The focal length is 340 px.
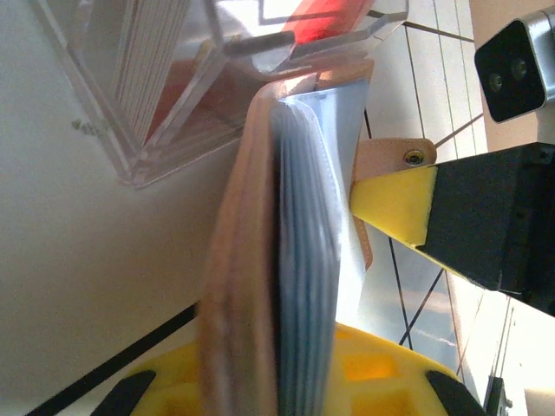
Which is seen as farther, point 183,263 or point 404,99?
point 404,99

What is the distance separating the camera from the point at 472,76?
0.447 metres

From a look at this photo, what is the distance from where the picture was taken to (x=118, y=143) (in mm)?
86

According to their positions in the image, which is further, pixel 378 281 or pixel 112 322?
pixel 378 281

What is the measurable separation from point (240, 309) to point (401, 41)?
0.256m

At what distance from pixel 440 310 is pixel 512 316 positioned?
16.36 inches

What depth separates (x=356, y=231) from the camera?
169 millimetres

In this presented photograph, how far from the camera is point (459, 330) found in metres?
0.321

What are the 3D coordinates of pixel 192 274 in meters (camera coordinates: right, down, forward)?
(-0.025, 0.019, 0.102)

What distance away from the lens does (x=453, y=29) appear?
0.379 meters

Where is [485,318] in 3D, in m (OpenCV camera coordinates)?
(0.256, 0.133, 0.416)

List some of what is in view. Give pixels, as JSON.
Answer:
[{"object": "clear box", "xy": [130, 130]}]

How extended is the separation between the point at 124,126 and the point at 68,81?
0.050 ft

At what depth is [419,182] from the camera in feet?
0.463

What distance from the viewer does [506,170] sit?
0.132 metres

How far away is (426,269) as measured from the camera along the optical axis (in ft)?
0.855

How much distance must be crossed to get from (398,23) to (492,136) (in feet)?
1.252

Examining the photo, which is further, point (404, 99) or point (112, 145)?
point (404, 99)
